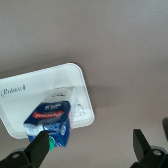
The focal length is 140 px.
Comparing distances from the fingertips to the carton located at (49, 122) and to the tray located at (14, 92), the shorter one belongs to the carton.
